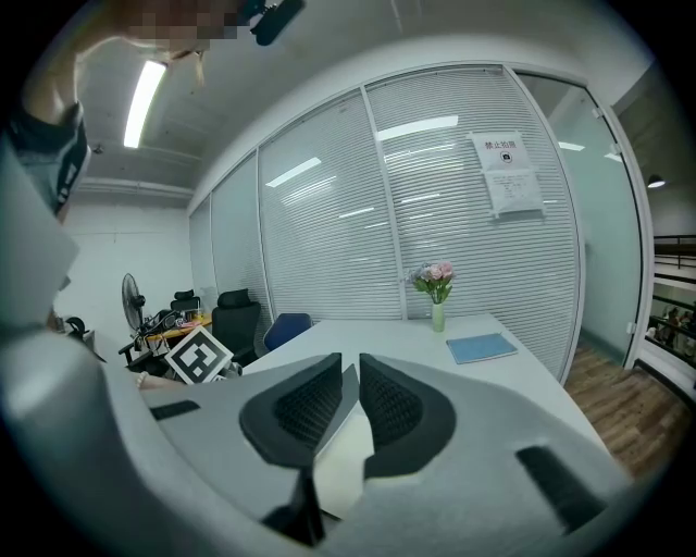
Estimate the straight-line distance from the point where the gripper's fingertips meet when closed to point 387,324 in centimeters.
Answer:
80.0

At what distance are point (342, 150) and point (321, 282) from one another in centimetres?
89.6

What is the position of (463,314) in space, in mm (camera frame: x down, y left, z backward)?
(214, -585, -743)

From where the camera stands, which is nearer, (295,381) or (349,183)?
(295,381)

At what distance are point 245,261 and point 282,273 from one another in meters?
0.54

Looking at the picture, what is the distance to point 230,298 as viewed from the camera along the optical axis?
130.8 centimetres

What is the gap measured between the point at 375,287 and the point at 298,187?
35.66 inches

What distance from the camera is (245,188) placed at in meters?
1.37

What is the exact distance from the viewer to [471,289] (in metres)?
0.72

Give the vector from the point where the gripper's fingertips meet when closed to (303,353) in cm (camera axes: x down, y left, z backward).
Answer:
(28.0, 19.3, -53.0)

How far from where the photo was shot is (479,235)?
685mm

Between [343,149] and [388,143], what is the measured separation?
0.30 metres

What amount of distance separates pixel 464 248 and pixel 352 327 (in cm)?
72.1

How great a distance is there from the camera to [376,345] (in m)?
0.64

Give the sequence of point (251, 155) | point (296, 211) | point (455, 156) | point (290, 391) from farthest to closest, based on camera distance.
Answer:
point (251, 155)
point (296, 211)
point (455, 156)
point (290, 391)

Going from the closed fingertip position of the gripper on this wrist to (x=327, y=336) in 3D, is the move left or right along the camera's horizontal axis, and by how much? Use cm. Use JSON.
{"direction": "left", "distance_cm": 11.2}

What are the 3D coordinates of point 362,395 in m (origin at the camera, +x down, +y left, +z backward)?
(0.085, -0.008, -0.099)

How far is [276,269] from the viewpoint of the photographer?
1.25 m

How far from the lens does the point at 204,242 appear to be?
73.58 inches

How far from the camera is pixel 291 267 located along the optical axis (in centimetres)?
118.3

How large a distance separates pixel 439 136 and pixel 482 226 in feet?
1.82

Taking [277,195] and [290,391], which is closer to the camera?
[290,391]

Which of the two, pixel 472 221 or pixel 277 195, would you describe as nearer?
pixel 472 221

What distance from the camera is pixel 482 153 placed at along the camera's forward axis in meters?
0.60

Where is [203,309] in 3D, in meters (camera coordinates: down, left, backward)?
(0.582, 2.409, -2.112)

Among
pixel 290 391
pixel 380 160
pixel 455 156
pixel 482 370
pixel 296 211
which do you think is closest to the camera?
pixel 290 391

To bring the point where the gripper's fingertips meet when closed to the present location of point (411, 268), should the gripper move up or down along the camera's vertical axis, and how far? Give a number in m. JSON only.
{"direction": "up", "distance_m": 0.084}
